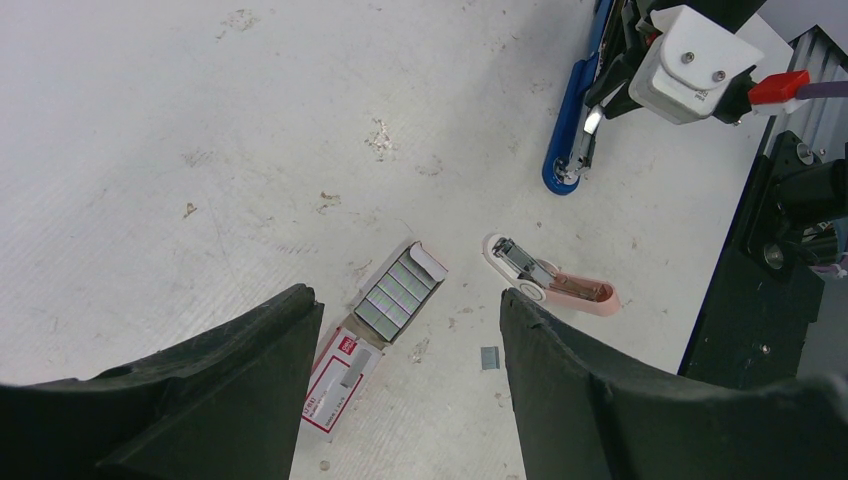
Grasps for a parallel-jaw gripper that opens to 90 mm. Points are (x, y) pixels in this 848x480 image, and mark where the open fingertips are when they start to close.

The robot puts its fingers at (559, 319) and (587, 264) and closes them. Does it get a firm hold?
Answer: Yes

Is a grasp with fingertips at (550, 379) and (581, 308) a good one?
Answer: No

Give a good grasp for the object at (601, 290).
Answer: [[520, 242], [597, 321]]

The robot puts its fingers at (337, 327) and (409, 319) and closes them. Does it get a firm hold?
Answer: No

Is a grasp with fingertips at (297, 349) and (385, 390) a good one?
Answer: Yes

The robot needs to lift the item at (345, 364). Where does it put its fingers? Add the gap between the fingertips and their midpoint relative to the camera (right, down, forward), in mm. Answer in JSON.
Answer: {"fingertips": [[299, 362], [368, 402]], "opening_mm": 56, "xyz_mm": [-60, 96, 300]}

